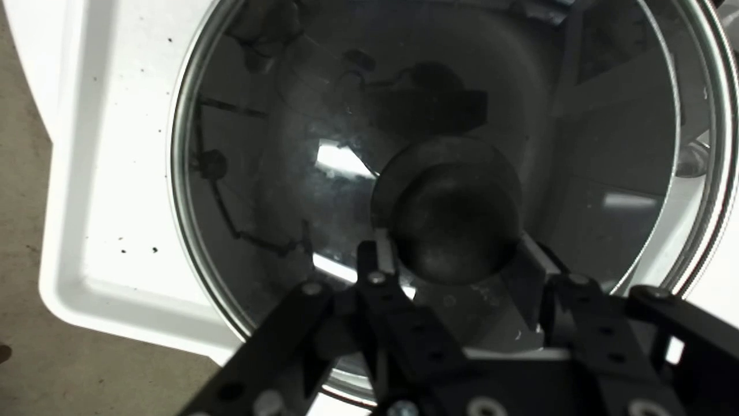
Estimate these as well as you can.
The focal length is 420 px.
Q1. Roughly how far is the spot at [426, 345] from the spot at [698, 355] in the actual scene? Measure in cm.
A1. 7.0cm

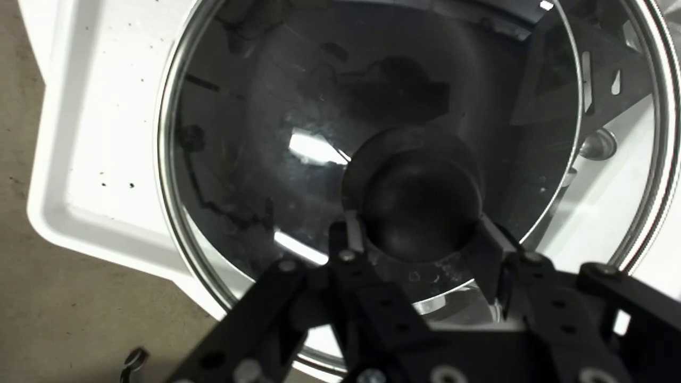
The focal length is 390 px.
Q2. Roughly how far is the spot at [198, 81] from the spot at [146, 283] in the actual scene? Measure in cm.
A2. 132.4cm

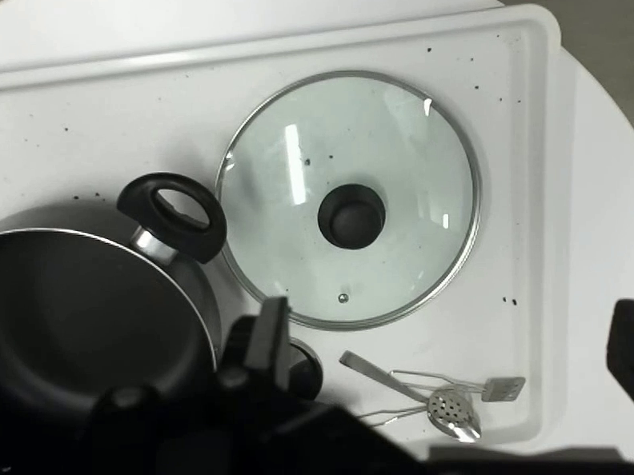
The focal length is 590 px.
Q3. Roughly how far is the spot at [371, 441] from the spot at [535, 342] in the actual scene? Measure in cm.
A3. 56.1cm

